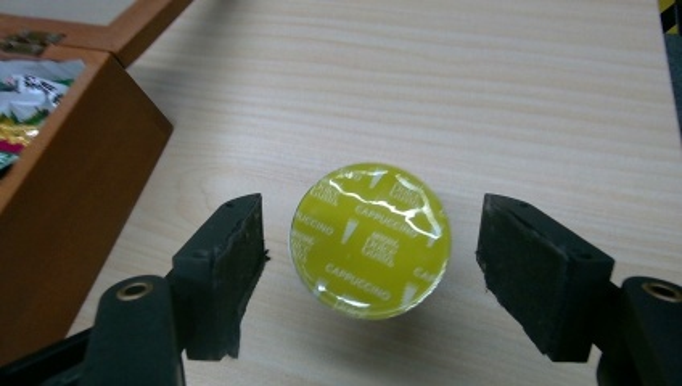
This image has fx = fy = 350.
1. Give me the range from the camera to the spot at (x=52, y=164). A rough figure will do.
The spot at (x=52, y=164) sits about 125 millimeters away.
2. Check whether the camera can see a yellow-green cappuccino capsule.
Yes.
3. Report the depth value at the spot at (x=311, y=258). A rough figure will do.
Approximately 112 millimeters.
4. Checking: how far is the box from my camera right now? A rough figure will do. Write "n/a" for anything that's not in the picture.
134 millimeters from the camera.
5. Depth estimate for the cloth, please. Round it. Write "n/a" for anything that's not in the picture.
n/a
